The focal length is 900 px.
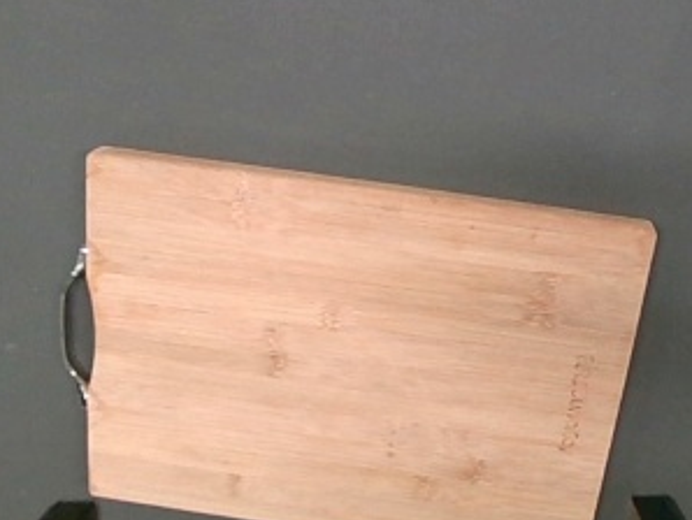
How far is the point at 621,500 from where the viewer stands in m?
0.579

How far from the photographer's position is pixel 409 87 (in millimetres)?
502

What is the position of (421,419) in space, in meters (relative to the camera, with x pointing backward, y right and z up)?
(-0.562, 0.048, -0.098)

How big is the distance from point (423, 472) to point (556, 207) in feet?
0.626

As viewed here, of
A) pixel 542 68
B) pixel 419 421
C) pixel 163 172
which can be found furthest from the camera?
pixel 419 421

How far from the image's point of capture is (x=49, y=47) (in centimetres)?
52.4

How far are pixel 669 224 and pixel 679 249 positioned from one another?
0.017 metres

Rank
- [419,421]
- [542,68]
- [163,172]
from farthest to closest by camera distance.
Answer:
[419,421] > [163,172] > [542,68]

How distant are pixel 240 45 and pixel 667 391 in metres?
0.330

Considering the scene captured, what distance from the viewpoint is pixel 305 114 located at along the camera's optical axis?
0.516 metres

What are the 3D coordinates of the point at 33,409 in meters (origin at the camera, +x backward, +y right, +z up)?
(-0.615, -0.204, -0.098)

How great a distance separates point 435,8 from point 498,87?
0.056 m

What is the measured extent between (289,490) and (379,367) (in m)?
0.110

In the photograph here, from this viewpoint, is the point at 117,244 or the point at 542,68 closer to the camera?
the point at 542,68

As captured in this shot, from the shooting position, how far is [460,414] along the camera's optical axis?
21.96 inches

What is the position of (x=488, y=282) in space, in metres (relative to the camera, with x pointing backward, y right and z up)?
(-0.523, 0.084, -0.013)

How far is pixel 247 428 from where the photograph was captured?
58.3cm

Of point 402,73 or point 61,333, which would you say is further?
point 61,333

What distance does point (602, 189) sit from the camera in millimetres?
506

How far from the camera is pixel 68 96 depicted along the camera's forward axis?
533 millimetres

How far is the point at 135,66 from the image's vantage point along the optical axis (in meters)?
0.521

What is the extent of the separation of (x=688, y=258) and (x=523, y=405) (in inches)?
5.23

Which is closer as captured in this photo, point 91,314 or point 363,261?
point 363,261
